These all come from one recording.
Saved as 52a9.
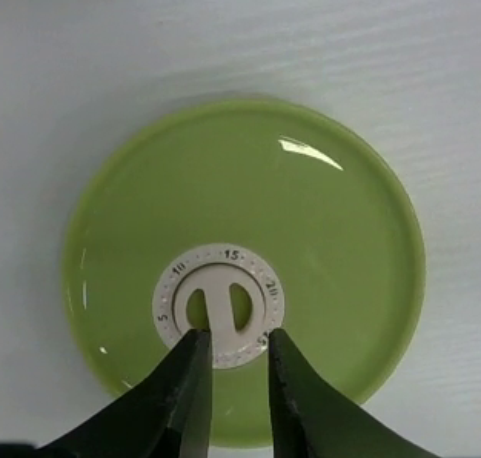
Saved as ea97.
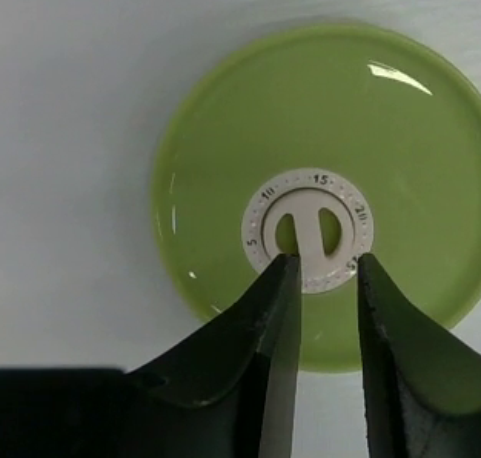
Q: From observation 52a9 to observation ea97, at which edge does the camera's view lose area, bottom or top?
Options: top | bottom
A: top
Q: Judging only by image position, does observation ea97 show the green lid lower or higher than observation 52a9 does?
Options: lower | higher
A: higher
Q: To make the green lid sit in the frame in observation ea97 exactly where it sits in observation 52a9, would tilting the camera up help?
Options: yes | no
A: yes
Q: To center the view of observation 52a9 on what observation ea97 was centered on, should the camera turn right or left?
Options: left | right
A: left
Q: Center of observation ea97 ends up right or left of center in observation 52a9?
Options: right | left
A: left
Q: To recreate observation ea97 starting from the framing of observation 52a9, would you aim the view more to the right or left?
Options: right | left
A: left
